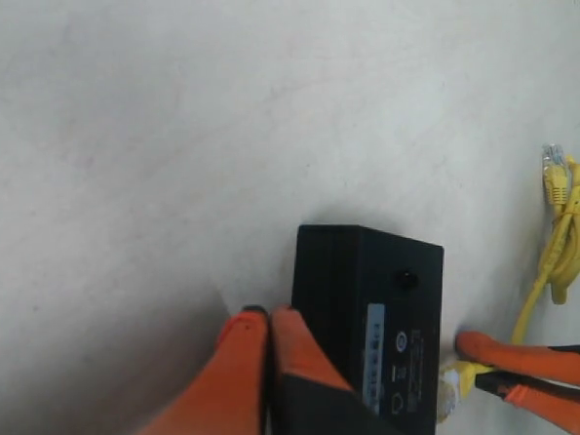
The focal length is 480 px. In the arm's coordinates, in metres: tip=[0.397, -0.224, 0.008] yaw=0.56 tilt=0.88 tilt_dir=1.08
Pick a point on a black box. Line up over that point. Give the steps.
Black box: pixel (367, 293)
Spot straight below the gripper: (229, 330)
Offset right in the image ≈ 0.029 m
Offset up in the image ≈ 0.010 m
Image right, in the arm's axes = (cos(yaw), sin(yaw)) = (cos(0.56), sin(0.56)) = (0.847, 0.531)
Image up, in the arm's axes = (-sin(yaw), cos(yaw)) = (-0.531, 0.847)
Move = offset right × image right + offset up × image up = 0.029 × (0.847, 0.531) + 0.010 × (-0.531, 0.847) = (0.019, 0.024) m
New position = tip + move = (0.397, -0.224) + (0.019, 0.024) = (0.416, -0.200) m
Length of the move = √(0.019² + 0.024²) = 0.031 m
Lined up to begin with (within 0.02 m)? 0.031 ≥ 0.02, so no
